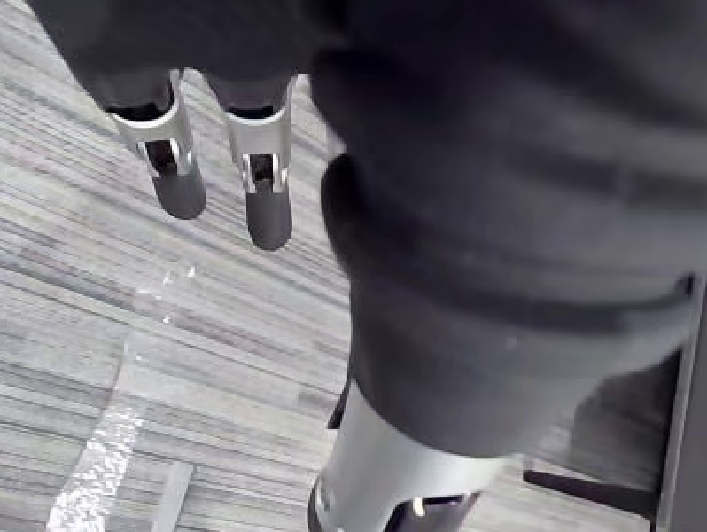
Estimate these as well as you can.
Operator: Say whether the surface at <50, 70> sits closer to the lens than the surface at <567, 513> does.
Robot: yes
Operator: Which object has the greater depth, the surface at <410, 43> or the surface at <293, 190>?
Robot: the surface at <293, 190>
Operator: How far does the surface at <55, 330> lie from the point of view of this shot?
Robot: 0.541 meters
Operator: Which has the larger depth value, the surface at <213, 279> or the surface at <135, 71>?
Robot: the surface at <213, 279>
